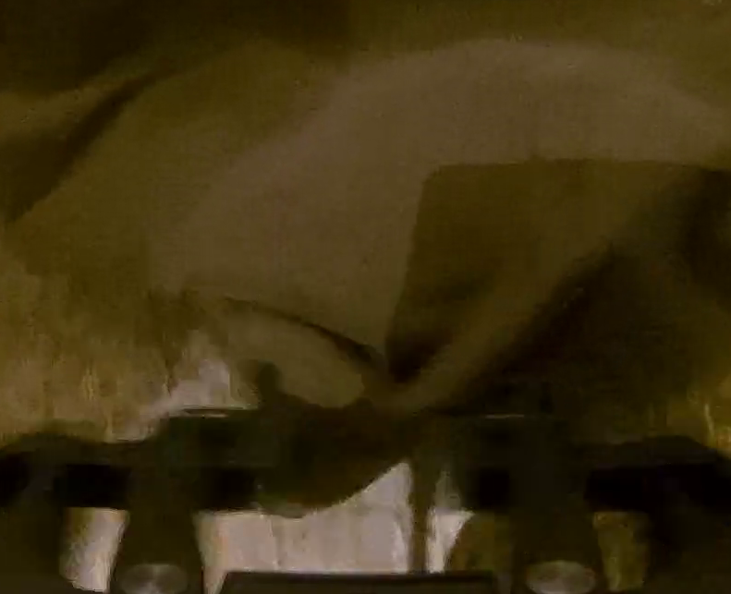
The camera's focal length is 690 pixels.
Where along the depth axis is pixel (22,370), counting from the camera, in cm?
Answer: ~24.1 cm
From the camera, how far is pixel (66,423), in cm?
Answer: ~22.7 cm
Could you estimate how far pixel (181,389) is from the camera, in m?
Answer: ~0.227 m
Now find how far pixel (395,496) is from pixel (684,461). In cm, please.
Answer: ~10.5 cm
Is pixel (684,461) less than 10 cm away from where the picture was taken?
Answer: yes
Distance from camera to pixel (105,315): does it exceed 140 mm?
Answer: yes
